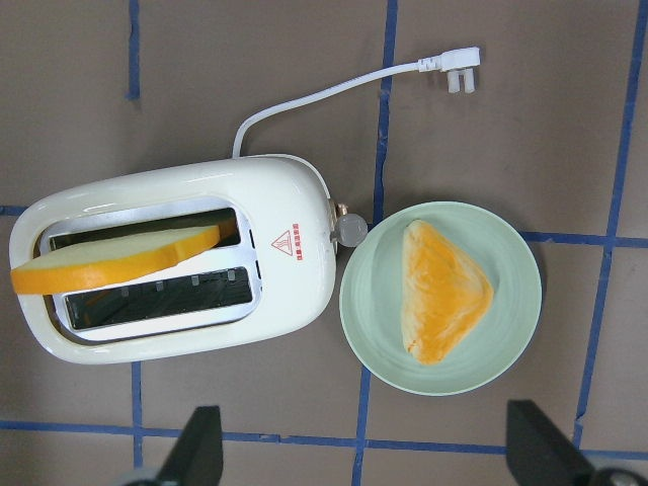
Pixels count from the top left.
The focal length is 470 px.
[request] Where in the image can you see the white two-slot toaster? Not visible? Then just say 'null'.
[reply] (171, 192)
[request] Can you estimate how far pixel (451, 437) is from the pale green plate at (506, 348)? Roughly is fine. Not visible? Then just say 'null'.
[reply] approximately 12 cm
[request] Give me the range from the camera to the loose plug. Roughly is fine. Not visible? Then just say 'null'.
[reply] approximately 43 cm
